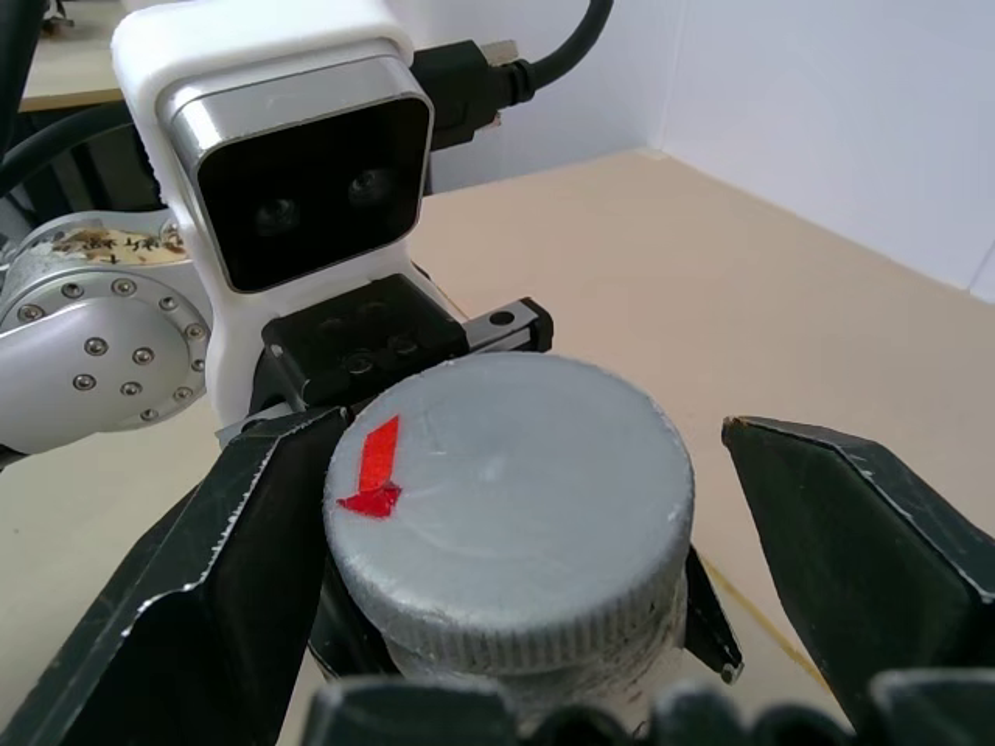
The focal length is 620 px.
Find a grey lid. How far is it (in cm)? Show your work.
Pixel: (530, 544)
Edge pixels: (325, 512), (691, 512)
Span in the image = 691 - 325 = 366 px
Real span: about 4.6 cm
Distance from the camera = focal length * real span / span in the image = 620 * 4.6 / 366 = 7.8 cm
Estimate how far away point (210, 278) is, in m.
0.121
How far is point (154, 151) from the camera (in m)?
0.098
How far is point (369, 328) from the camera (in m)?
0.131
